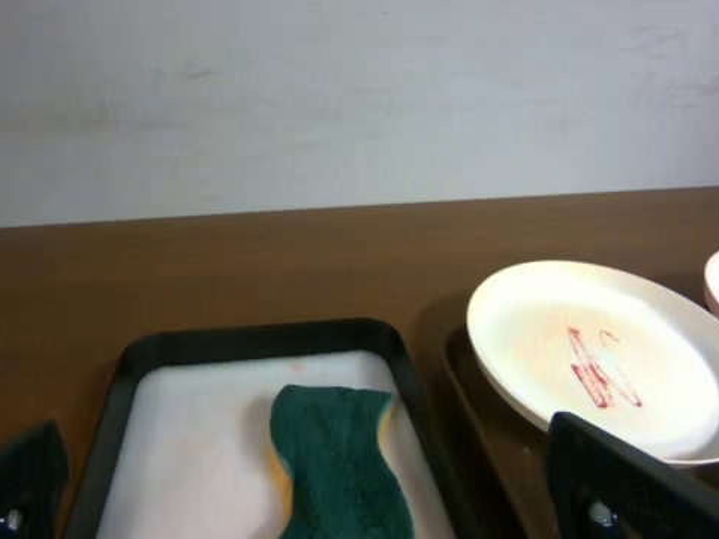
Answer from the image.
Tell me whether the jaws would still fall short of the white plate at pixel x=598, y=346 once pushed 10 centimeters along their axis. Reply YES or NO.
YES
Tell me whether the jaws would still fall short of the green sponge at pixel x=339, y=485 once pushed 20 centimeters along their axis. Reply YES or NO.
NO
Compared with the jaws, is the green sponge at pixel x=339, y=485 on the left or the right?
right
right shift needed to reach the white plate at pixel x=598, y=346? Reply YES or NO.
YES
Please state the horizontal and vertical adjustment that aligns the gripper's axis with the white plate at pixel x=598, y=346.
21.5 centimeters right and 13.5 centimeters down
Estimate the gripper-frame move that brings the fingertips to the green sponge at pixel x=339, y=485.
1.6 centimeters right, 12.8 centimeters down and 9.7 centimeters forward
